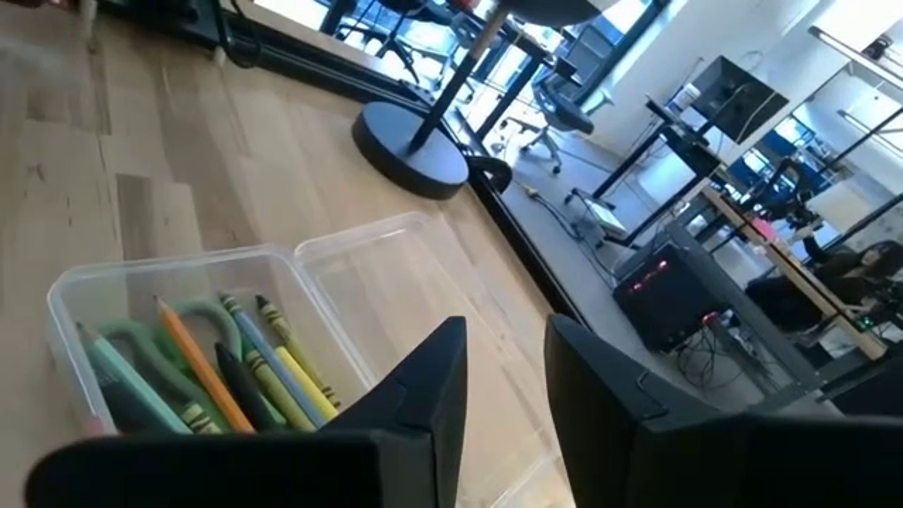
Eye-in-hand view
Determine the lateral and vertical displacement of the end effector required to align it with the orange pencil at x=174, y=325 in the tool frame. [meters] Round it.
It's 0.16 meters to the left and 0.06 meters down.

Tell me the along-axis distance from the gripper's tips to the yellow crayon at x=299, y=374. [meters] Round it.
0.12 meters.

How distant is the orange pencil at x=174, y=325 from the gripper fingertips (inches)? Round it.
Around 8 inches to the orange pencil at x=174, y=325.

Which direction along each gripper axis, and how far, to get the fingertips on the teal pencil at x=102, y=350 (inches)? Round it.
Using the gripper's own axes, the move from the fingertips to the teal pencil at x=102, y=350 is 7 inches to the left, 2 inches down and 3 inches forward.

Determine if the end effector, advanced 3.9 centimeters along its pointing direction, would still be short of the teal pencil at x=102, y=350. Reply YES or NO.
YES

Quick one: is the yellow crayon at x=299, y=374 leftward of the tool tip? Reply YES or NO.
YES

